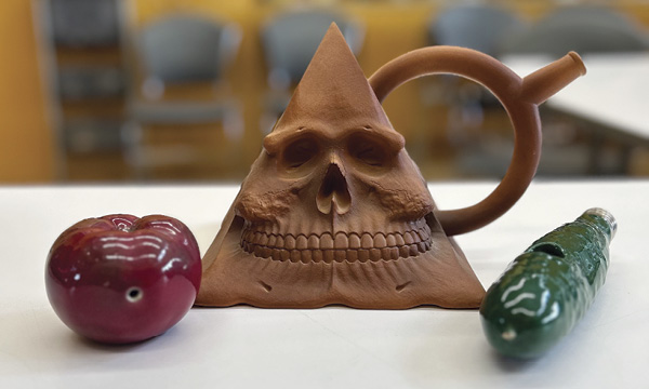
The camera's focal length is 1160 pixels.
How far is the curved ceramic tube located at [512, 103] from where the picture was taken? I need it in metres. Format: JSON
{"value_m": 0.698}

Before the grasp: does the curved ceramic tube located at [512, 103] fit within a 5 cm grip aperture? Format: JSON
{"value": false}

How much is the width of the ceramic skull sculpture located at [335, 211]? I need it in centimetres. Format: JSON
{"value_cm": 16.3}

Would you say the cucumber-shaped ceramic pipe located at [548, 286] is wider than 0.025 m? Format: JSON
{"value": true}

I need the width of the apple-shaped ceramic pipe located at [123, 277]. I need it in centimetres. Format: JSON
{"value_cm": 8.1}

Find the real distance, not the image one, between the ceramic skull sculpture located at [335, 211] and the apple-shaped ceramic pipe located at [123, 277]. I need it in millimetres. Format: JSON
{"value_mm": 138}

